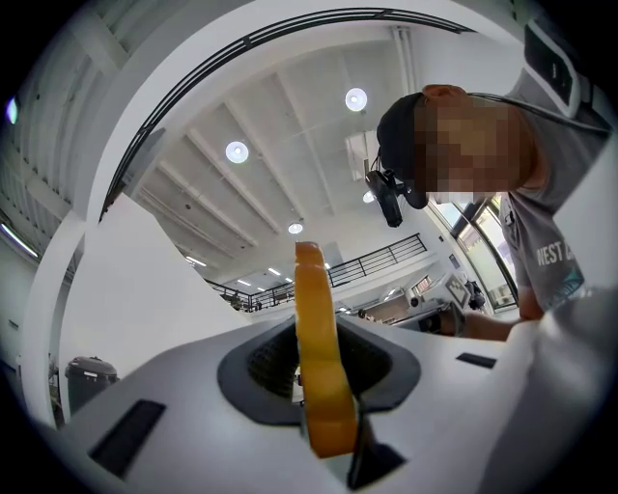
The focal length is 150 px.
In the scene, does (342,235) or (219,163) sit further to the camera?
(342,235)

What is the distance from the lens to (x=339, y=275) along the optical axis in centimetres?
559.8

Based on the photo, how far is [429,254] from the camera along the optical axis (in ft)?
14.192

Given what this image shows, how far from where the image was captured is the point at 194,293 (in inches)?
96.74

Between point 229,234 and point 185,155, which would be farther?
point 229,234

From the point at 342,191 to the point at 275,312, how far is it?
5.622m

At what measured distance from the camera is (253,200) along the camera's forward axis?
5383mm

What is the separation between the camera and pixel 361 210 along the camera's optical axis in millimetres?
6475

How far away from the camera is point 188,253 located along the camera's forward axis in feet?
19.779

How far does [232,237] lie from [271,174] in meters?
3.815

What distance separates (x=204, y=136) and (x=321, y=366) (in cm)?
548.0

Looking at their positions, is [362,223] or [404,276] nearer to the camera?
[404,276]

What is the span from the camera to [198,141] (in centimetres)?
305.0

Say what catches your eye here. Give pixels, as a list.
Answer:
- bread (318, 357)

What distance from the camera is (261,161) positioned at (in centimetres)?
430.2

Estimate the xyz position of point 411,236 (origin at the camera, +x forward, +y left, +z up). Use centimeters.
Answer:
(511.1, -402.9, 37.4)

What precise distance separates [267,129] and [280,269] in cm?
706.8

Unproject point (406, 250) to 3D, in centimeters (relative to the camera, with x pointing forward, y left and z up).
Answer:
(508.3, -372.0, -16.1)
